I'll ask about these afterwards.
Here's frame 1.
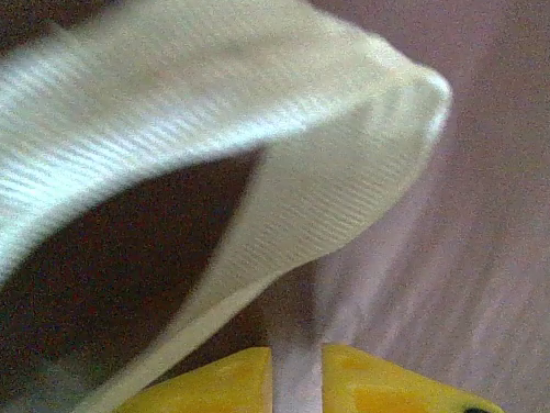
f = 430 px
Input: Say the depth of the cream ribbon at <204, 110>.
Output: 6 centimetres
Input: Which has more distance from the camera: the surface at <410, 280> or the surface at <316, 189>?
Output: the surface at <410, 280>
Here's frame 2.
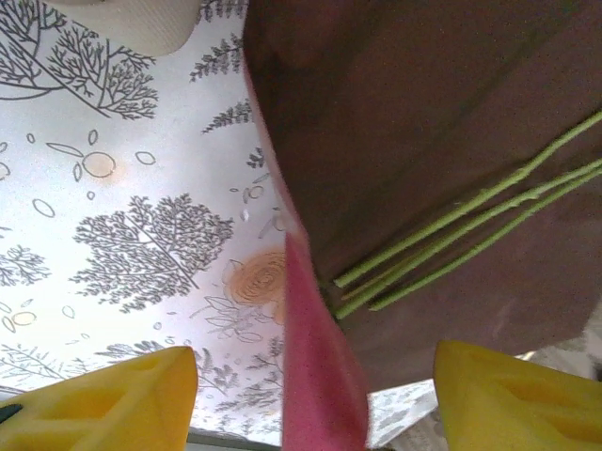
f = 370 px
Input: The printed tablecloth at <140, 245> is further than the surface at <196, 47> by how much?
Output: 3 centimetres
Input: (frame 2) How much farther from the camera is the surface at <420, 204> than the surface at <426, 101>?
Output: 5 centimetres
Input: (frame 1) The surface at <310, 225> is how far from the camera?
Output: 8 centimetres
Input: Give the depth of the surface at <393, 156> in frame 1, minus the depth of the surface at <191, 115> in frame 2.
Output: -4 centimetres
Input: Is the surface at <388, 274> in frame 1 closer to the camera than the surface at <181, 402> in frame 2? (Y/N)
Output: N
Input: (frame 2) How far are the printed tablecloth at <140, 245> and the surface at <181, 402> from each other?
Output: 7 centimetres
